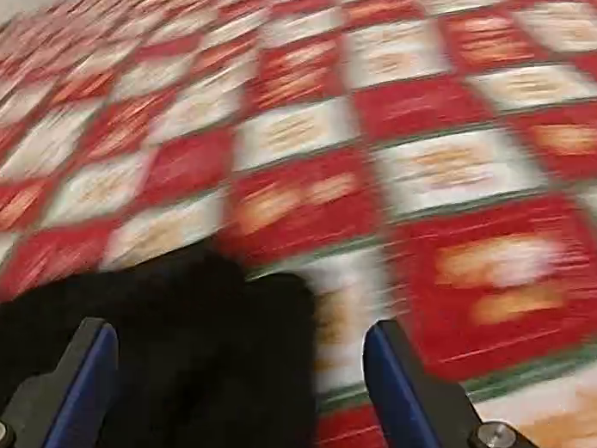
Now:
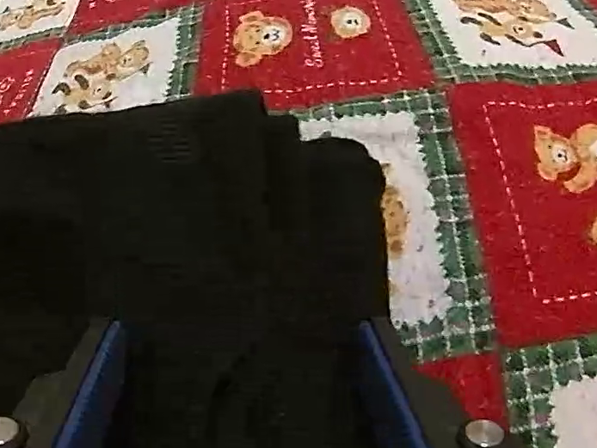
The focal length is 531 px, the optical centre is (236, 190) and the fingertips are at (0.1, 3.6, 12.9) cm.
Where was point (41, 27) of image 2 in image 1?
[108, 205]
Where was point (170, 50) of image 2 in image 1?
[201, 223]
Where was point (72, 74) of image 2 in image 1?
[134, 243]
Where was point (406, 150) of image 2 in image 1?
[354, 278]
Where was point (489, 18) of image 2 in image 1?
[434, 170]
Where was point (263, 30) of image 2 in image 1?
[268, 204]
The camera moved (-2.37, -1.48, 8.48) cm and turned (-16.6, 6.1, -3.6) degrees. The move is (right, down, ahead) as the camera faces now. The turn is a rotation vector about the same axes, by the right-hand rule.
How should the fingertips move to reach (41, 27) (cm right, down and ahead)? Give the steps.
Same point in image 1: (108, 205)
Lens distortion: too large to triangulate
Depth by eye ≈ 29.2 cm
Right of the camera ≈ -11.7 cm
Down from the camera ≈ -9.8 cm
Offset = (right, down, depth) - fingertips = (-11.7, -9.8, 29.2) - (0.1, 3.6, 12.9) = (-11.8, -13.4, 16.3) cm
Between the fingers? no
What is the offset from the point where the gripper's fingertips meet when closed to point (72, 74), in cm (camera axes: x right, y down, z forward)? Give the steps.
Same point in image 1: (134, 243)
Lens distortion: small
Without the rotation = (134, 243) rotated by (16.6, -6.1, 3.6) degrees = (73, 78)
Parallax in y = 78 - 74 = 4 px, too small to triangulate
Depth by eye ≈ 25.2 cm
Right of the camera ≈ -8.2 cm
Down from the camera ≈ -5.8 cm
Offset = (right, down, depth) - fingertips = (-8.2, -5.8, 25.2) - (0.1, 3.6, 12.9) = (-8.3, -9.4, 12.3) cm
Between the fingers? no
